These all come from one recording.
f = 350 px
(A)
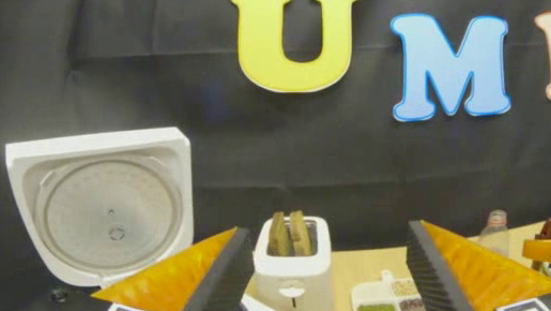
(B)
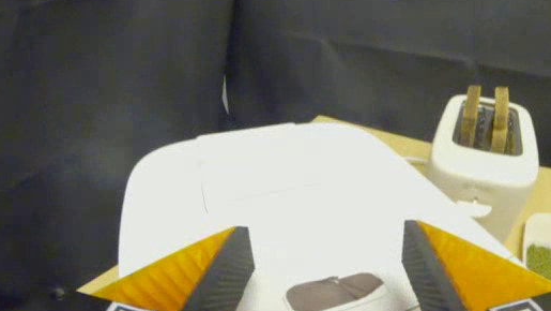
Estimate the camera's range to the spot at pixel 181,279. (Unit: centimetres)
around 11.6 cm
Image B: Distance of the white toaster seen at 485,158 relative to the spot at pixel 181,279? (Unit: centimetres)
around 36.5 cm
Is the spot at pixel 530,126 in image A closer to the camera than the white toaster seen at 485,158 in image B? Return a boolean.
false
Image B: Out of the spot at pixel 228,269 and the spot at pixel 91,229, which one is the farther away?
the spot at pixel 91,229
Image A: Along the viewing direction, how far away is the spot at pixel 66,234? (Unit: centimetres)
around 39.8 cm
